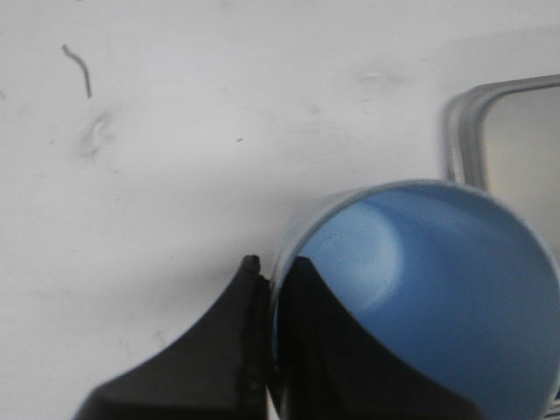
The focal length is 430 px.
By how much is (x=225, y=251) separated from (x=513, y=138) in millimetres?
170

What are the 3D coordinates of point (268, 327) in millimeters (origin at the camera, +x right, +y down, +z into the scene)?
(-3, 30, 93)

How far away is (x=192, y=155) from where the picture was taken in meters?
0.260

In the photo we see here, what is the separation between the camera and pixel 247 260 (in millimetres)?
125

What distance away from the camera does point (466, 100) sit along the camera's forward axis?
9.69 inches

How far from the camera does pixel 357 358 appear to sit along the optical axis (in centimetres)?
7.3

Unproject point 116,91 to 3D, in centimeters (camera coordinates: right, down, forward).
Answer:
(-9.9, -6.0, 26.0)

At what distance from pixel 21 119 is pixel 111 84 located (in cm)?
5.7

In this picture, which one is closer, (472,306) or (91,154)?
(472,306)

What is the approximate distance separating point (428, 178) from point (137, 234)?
0.179 meters

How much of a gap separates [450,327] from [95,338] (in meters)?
0.199

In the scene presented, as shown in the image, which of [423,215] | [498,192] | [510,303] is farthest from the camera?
[498,192]

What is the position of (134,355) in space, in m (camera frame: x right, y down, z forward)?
(-0.086, 0.097, 0.254)

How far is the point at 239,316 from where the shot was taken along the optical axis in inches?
3.44

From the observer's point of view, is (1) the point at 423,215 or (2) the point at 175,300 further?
(2) the point at 175,300

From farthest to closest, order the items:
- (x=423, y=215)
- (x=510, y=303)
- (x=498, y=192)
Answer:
(x=498, y=192)
(x=423, y=215)
(x=510, y=303)

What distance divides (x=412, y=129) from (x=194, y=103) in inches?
5.28

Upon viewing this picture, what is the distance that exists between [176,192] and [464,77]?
0.189 meters

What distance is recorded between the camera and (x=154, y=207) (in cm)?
25.8

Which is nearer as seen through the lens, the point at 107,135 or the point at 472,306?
the point at 472,306

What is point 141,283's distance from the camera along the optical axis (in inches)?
10.06

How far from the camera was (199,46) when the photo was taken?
0.262 meters

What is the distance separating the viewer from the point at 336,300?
0.320ft
